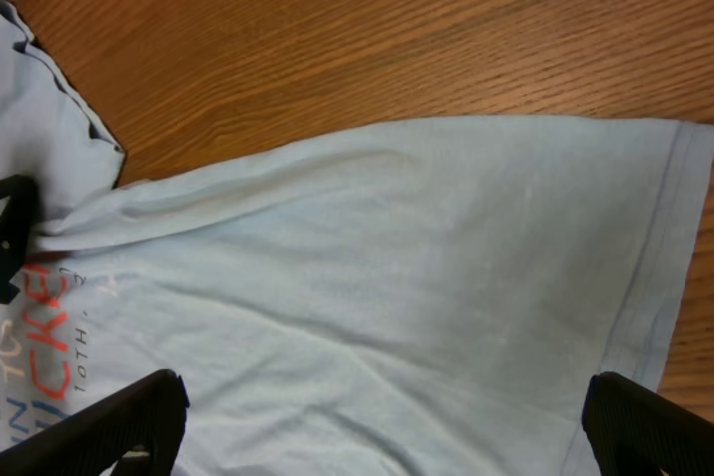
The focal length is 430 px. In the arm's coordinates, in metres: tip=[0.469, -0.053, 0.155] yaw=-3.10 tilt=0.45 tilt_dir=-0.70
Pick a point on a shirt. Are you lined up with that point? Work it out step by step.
Shirt: at (402, 265)
Going straight down, the gripper lands at: (481, 263)
Gap right in the picture: about -0.047 m
Gap up in the picture: about -0.004 m
Picture right, in the arm's axes = (cos(yaw), sin(yaw)) = (cos(-3.10), sin(-3.10)) = (-0.999, -0.042)
Picture up, in the arm's axes = (-sin(yaw), cos(yaw)) = (0.042, -0.999)
Move = gap right * picture right + gap up * picture up = -0.047 * (-0.999, -0.042) + (-0.004) * (0.042, -0.999) = (0.047, 0.006) m
New position = tip + move = (0.469, -0.053) + (0.047, 0.006) = (0.516, -0.047) m
Distance to move = sqrt(0.047^2 + 0.006^2) = 0.047 m
Lined up (within 0.02 m)? 0.047 >= 0.02, so no
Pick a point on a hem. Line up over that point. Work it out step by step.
Hem: at (665, 251)
Going straight down, the gripper lands at: (481, 263)
Gap right in the picture: about 0.091 m
Gap up in the picture: about 0.012 m
Picture right, in the arm's axes = (cos(yaw), sin(yaw)) = (cos(-3.10), sin(-3.10)) = (-0.999, -0.042)
Picture up, in the arm's axes = (-sin(yaw), cos(yaw)) = (0.042, -0.999)
Move = gap right * picture right + gap up * picture up = 0.091 * (-0.999, -0.042) + 0.012 * (0.042, -0.999) = (-0.090, -0.016) m
New position = tip + move = (0.469, -0.053) + (-0.090, -0.016) = (0.379, -0.069) m
Distance to move = sqrt((-0.090)^2 + (-0.016)^2) = 0.091 m
Lined up to begin with (within 0.02 m)? 0.091 >= 0.02, so no
